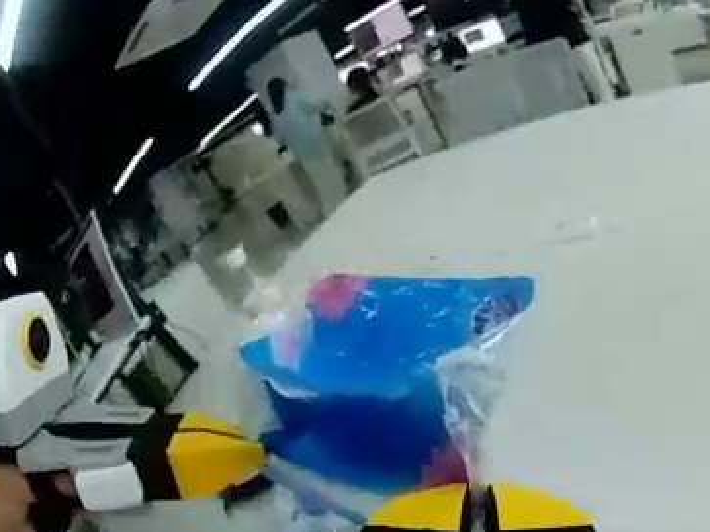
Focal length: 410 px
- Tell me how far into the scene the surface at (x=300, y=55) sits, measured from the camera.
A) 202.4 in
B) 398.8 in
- A) 202.4 in
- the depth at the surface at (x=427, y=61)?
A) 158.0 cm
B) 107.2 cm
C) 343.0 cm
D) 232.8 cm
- C) 343.0 cm
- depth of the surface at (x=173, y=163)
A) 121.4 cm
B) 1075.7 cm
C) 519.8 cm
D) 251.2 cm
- C) 519.8 cm
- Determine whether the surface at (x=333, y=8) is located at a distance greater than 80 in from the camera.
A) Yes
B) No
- A) Yes
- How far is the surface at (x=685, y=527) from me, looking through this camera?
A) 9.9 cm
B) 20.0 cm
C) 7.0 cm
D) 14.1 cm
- D) 14.1 cm
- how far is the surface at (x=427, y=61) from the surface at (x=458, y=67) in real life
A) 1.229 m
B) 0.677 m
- A) 1.229 m
